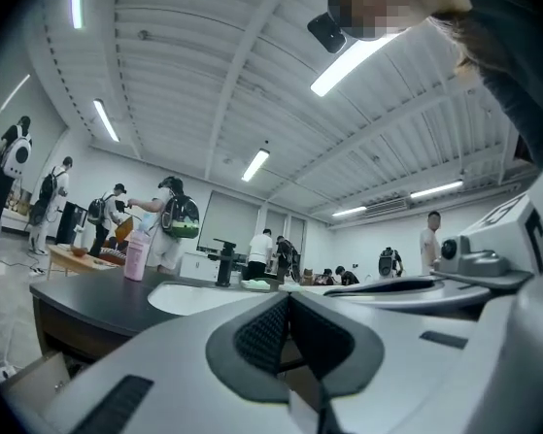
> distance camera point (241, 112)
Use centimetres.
198.0
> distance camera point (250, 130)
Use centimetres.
232.8
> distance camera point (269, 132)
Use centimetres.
231.3
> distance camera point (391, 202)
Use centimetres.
326.6
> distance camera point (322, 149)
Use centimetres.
244.8
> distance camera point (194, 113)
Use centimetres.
202.6
